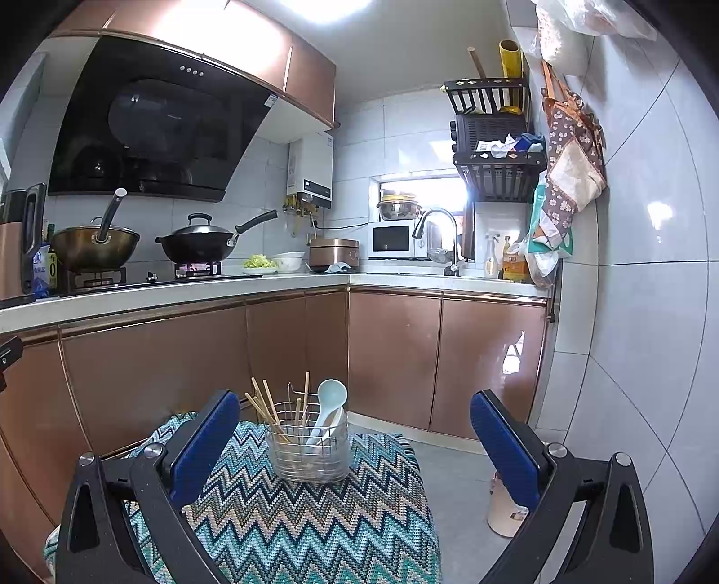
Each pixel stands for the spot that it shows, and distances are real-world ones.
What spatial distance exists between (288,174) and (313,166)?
0.559 feet

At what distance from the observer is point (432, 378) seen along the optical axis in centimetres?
116.6

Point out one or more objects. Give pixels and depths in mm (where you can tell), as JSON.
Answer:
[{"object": "wire utensil holder", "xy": [310, 449]}, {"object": "zigzag-patterned cloth", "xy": [314, 517], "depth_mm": 341}, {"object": "tiled wall", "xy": [651, 315]}, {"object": "counter", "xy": [179, 292], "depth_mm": 588}]

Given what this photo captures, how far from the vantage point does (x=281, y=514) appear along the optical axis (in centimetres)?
34.0

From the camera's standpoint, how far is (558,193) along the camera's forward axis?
59.1 centimetres

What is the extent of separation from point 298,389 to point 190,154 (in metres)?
1.060

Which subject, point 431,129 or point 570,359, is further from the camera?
point 431,129

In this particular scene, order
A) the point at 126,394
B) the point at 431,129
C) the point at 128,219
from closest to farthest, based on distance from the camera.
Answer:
the point at 126,394 → the point at 128,219 → the point at 431,129

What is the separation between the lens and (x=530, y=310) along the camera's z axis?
0.919 m

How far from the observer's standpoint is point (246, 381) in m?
0.820

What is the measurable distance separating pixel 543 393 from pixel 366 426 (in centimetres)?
90.5

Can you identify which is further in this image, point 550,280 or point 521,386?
point 521,386

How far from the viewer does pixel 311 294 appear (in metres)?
1.071

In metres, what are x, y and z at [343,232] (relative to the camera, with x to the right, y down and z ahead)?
(-0.089, -0.567, 1.907)

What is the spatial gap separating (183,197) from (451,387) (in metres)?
1.487

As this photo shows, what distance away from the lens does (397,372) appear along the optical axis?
1.245 metres

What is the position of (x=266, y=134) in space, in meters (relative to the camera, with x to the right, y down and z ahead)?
(-0.531, -1.054, 1.335)

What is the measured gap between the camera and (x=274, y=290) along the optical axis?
89.5 centimetres
